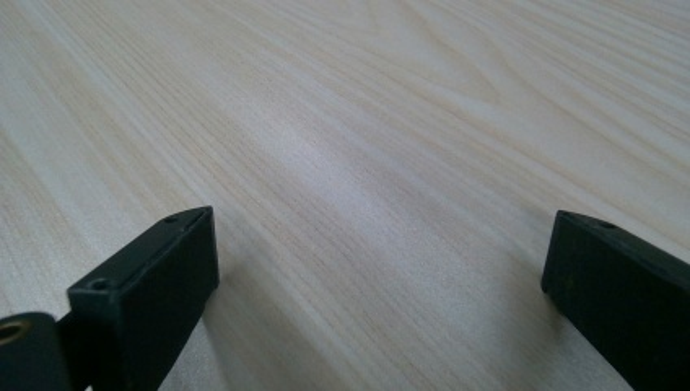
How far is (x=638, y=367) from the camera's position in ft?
0.20

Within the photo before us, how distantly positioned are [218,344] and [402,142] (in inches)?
3.28

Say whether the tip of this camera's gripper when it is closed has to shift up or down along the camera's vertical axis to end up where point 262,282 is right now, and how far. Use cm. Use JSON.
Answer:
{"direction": "down", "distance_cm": 1.8}

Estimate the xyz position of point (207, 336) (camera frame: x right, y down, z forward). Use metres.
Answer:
(-0.036, 0.037, 0.093)

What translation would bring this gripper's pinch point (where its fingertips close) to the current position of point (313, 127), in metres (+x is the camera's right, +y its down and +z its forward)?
(-0.020, -0.030, 0.012)

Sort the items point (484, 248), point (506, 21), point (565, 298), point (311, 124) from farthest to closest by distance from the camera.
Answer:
point (506, 21) → point (311, 124) → point (484, 248) → point (565, 298)

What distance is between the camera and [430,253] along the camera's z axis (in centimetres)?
10.4

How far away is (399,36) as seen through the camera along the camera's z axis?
0.15m

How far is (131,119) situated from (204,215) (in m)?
0.07

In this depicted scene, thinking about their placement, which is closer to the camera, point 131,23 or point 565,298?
point 565,298

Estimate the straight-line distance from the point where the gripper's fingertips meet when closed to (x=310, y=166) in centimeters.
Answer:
2.6

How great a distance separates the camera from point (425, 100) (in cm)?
13.0

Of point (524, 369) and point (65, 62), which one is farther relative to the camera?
point (65, 62)

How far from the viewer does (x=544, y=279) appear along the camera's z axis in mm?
98

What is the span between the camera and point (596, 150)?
120mm

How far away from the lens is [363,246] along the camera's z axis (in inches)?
4.12

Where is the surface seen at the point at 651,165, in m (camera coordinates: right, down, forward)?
(0.103, -0.010, 0.117)

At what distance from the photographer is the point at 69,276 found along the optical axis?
0.10 metres

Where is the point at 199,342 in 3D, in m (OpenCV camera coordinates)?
(-0.038, 0.039, 0.093)

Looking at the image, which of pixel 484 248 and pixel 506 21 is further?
pixel 506 21

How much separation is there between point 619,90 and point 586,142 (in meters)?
0.03

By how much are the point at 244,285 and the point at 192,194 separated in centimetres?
3.5

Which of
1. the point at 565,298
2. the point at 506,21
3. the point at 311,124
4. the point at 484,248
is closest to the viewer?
the point at 565,298

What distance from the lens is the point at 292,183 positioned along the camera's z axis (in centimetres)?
11.4

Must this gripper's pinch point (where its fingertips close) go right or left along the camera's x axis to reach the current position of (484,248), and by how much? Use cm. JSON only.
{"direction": "right", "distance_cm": 3.2}

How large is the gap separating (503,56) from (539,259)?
0.275 ft
